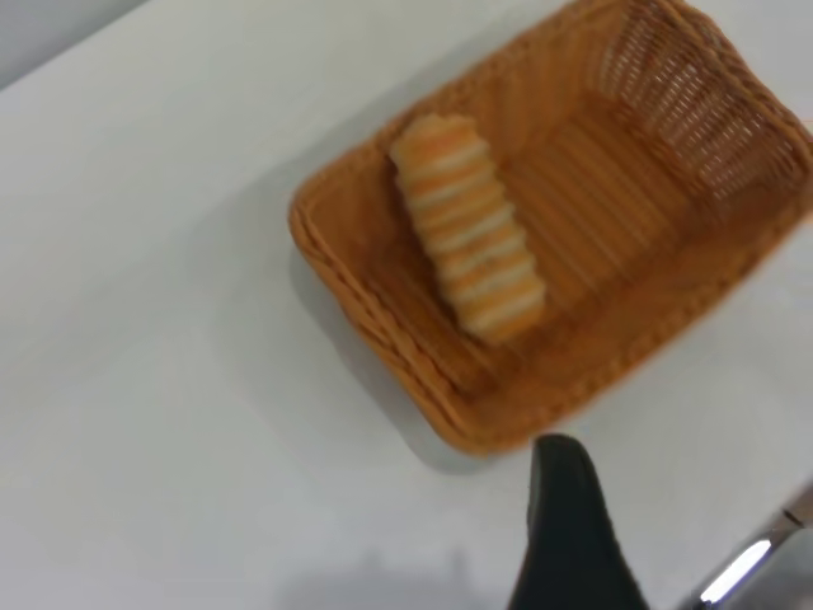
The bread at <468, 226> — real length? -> I'd put the bread at <468, 226> at 6 inches.
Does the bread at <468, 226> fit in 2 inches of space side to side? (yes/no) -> no
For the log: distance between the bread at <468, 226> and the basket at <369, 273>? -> 4 inches or so.
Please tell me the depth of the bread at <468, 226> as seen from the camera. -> Around 19 inches.
